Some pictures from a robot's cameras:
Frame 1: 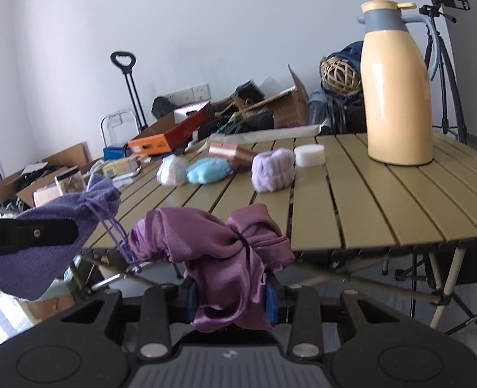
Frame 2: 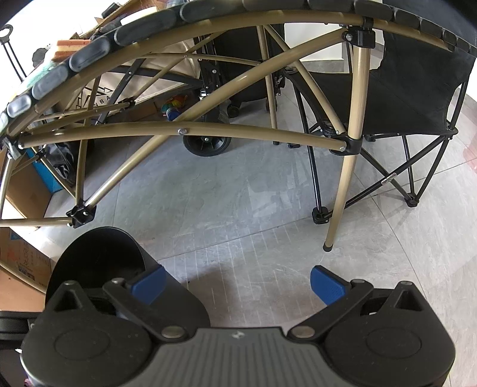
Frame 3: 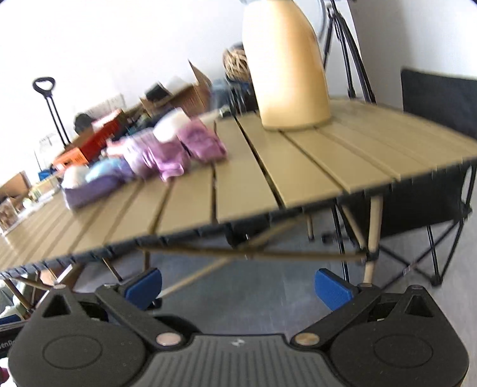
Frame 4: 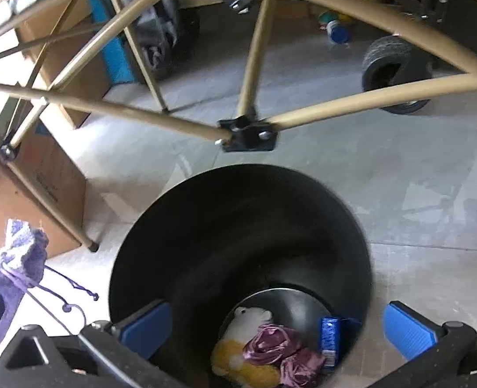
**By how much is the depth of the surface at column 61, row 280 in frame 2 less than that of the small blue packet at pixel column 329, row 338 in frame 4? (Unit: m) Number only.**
0.118

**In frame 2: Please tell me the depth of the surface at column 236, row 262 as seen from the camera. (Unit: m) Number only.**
0.524

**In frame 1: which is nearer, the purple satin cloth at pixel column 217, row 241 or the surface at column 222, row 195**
purple satin cloth at pixel column 217, row 241

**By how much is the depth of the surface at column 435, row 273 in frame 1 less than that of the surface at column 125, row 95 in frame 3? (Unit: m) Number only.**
0.751

